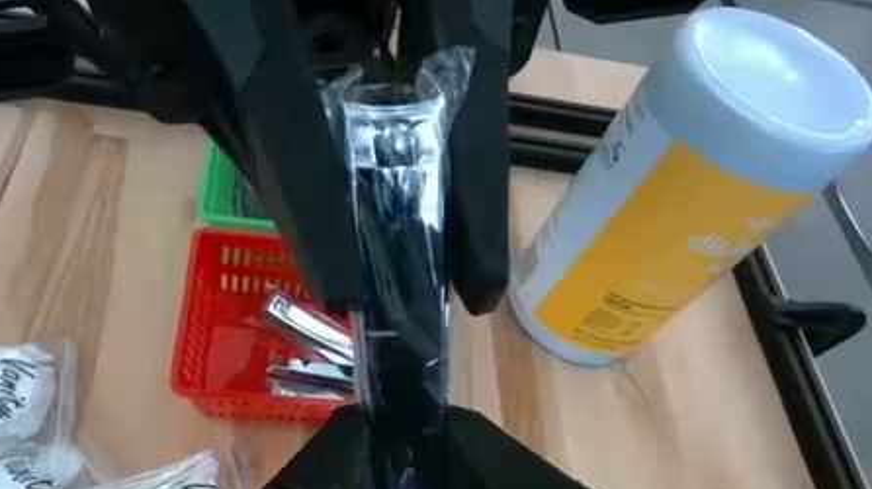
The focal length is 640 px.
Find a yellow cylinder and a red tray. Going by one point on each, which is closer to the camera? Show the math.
Yellow cylinder: pixel (687, 184), depth ~ 32.0 cm
Red tray: pixel (249, 329), depth ~ 42.2 cm
Depths: 32.0 < 42.2
Closer: yellow cylinder
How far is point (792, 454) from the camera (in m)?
0.448
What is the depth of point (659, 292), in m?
0.380
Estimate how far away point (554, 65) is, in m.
0.638
